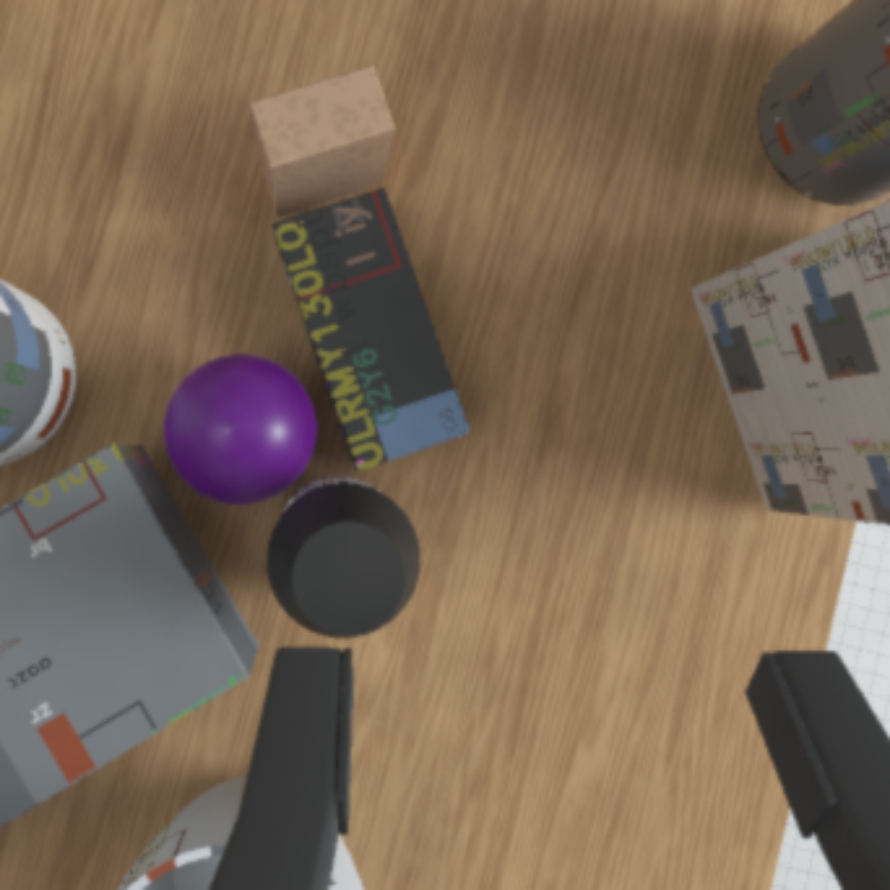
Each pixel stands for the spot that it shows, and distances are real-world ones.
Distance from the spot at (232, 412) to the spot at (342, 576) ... 3.5 in
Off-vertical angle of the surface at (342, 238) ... 90°
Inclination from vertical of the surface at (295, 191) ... 0°
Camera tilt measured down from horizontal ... 81°
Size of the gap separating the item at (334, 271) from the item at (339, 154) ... 0.4 in
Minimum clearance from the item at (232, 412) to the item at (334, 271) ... 0.3 in
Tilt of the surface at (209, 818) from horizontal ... 85°
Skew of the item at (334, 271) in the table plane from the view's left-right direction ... 71°
